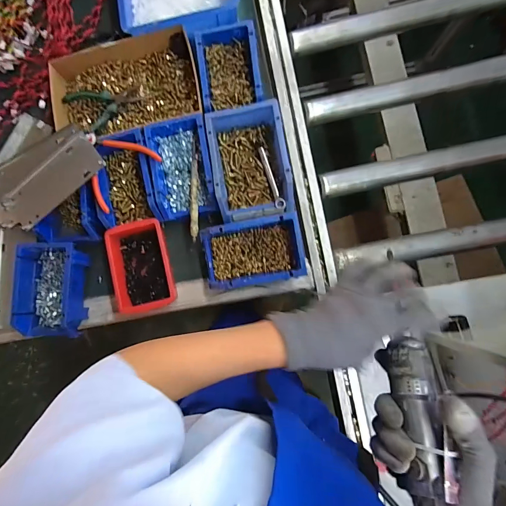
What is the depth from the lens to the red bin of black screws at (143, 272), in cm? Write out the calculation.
Opposite edges: (130, 222), (149, 312)
Real span parallel to the image plane ≈ 16.1 cm
Span in the image = √((149 - 130)² + (312 - 222)²) = 92 px
Focal length ≈ 330 px
Depth = focal length × real span / span in the image = 330 × 16.1 / 92 = 57.8 cm
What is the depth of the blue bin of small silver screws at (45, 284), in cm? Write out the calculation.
Opposite edges: (50, 243), (50, 336)
Real span parallel to the image plane ≈ 16.1 cm
Span in the image = 336 - 243 = 93 px
Depth = focal length × real span / span in the image = 330 × 16.1 / 93 = 57.1 cm
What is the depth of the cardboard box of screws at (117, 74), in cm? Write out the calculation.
Opposite edges: (51, 102), (194, 69)
Real span parallel to the image plane ≈ 27.1 cm
Span in the image = √((194 - 51)² + (102 - 69)²) = 147 px
Depth = focal length × real span / span in the image = 330 × 27.1 / 147 = 60.8 cm
